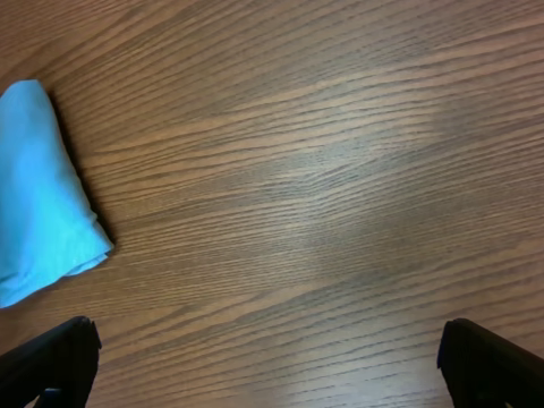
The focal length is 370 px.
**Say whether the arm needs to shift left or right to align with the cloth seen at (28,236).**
Left

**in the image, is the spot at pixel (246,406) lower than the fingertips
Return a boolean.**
True

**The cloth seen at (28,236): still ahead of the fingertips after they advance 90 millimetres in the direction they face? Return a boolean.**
True

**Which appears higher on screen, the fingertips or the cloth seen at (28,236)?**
The cloth seen at (28,236)

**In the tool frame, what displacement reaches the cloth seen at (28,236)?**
219 millimetres to the left / 94 millimetres down / 215 millimetres forward

